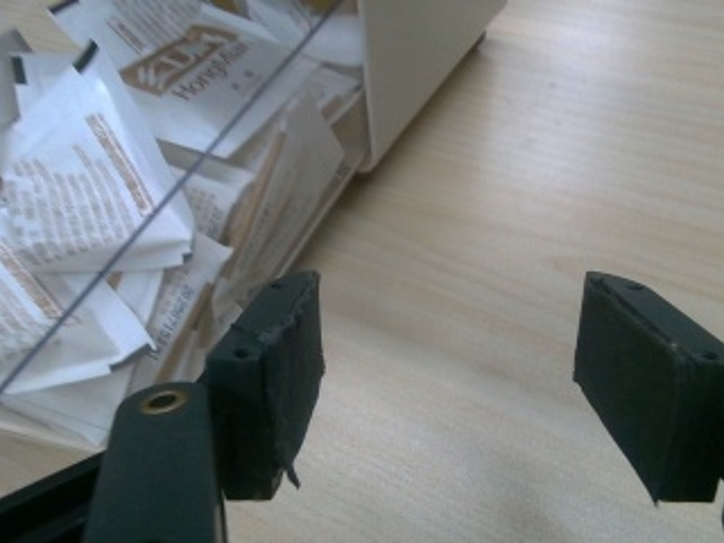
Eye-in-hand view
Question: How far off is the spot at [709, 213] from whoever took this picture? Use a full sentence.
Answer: The camera is separated from the spot at [709, 213] by 0.184 meters.

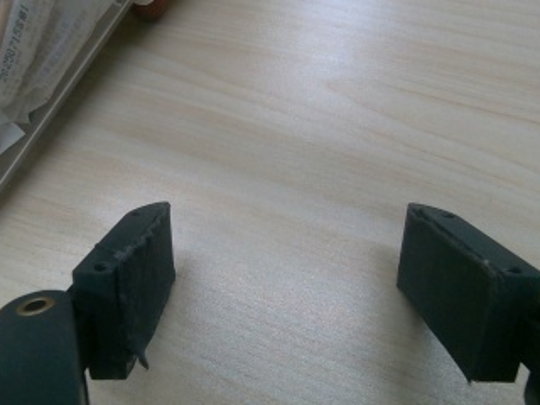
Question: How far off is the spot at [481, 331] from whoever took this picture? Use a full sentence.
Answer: The camera is separated from the spot at [481, 331] by 0.066 meters.

